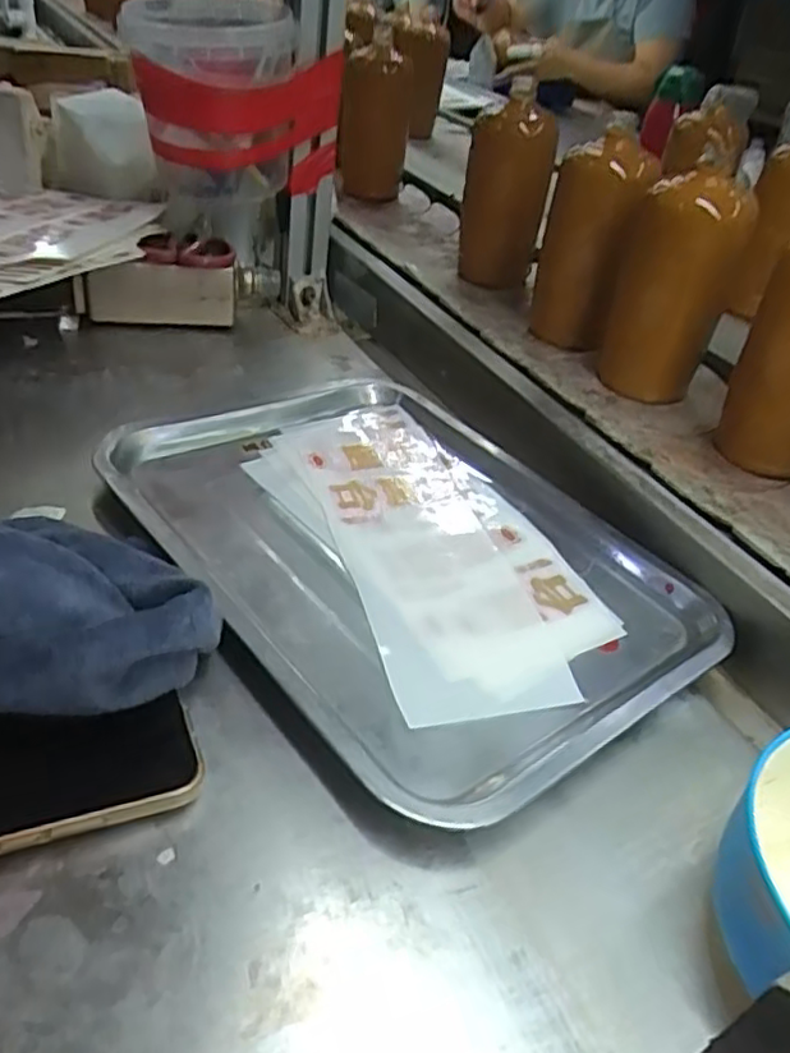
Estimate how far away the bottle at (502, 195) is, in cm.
82.4
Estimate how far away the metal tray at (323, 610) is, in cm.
48.3
